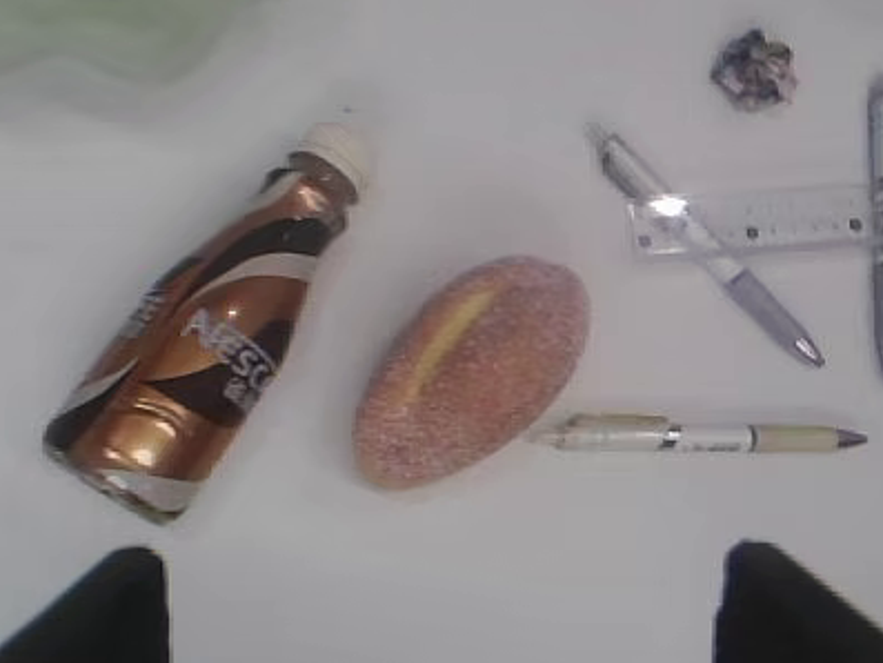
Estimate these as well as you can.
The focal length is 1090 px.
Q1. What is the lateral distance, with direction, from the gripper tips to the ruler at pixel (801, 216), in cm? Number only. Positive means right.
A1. 16.4

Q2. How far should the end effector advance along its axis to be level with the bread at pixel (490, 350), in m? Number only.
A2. 0.268

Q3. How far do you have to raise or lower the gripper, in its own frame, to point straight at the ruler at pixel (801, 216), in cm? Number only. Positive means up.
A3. -5.4

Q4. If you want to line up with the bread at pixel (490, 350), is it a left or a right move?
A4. right

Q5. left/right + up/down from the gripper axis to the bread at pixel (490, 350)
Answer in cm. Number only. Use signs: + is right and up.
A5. (2.0, -7.5)

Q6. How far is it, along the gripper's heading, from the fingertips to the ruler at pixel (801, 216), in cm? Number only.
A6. 37.8

